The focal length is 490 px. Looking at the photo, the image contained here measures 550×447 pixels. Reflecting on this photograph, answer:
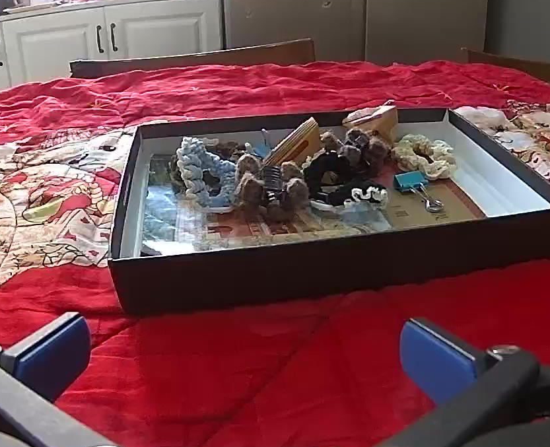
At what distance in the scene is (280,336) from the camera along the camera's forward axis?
0.899ft

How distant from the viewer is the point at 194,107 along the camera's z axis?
0.60 metres

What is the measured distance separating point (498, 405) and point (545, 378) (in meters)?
0.02

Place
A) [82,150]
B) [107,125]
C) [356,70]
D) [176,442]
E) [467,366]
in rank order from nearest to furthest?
[467,366]
[176,442]
[82,150]
[107,125]
[356,70]

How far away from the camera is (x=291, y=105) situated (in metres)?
0.60

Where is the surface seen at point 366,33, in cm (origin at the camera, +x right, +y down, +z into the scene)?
(31.1, -62.9, 153.3)

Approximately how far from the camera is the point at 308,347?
0.27 m

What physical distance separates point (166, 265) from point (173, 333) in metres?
0.04

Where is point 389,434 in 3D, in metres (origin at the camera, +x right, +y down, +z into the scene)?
(0.055, 0.100, 0.213)

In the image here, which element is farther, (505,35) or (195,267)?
(505,35)

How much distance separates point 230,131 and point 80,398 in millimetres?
301

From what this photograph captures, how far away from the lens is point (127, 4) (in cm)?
171.6

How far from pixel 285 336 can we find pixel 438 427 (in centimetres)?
20.7

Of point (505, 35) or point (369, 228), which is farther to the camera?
point (505, 35)

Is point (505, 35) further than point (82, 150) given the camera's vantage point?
Yes

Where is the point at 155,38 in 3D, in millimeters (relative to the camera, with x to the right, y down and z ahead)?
(-466, -726, 1797)

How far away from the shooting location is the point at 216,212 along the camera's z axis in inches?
14.75

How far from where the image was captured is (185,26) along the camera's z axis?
5.865 feet

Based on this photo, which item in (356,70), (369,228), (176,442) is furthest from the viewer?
(356,70)

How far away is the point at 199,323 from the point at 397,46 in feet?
4.96

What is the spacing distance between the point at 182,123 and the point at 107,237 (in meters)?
0.14

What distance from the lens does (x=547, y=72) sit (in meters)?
0.92

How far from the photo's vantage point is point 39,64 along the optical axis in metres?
1.77
